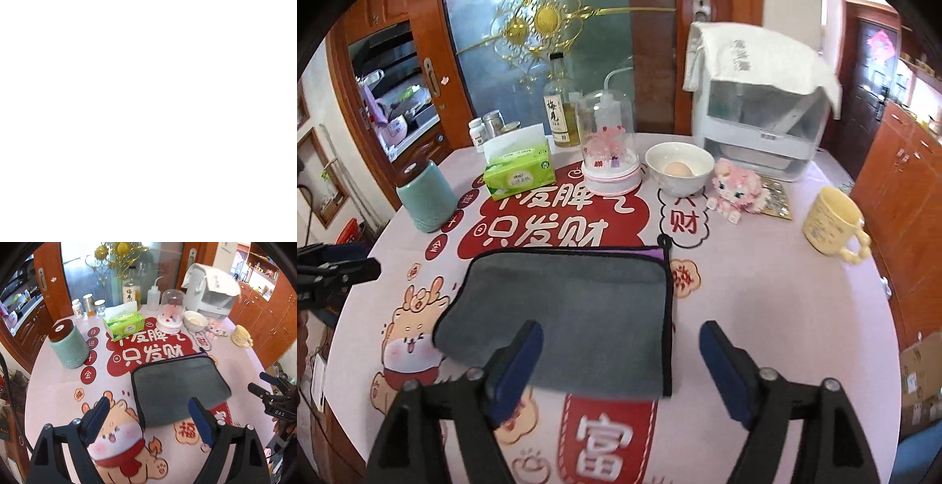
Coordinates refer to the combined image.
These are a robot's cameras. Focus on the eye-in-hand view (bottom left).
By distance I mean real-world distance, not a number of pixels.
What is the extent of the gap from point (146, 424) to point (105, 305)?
0.590 metres

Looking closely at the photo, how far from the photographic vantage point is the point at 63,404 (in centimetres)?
26.3

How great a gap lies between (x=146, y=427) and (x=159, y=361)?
207 millimetres

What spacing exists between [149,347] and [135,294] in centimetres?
27.7

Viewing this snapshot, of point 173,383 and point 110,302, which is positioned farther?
point 110,302

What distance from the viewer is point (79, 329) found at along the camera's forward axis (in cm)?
43.1

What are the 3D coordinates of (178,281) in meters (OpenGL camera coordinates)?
(0.172, 0.481, -0.481)

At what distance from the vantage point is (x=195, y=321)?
445 mm

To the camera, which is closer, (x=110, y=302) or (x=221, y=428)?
(x=221, y=428)

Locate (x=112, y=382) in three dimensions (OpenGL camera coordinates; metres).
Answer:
(-0.102, -0.042, -0.318)

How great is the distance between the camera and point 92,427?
70mm

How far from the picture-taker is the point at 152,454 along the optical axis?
22.3 centimetres

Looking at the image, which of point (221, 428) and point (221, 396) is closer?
point (221, 428)

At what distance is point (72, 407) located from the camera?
0.871ft

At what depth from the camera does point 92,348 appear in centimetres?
38.0

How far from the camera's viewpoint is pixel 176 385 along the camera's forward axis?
12.41 inches

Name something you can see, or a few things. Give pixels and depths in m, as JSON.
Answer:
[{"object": "towel", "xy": [178, 389], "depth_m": 0.308}]

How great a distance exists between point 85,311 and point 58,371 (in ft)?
1.151
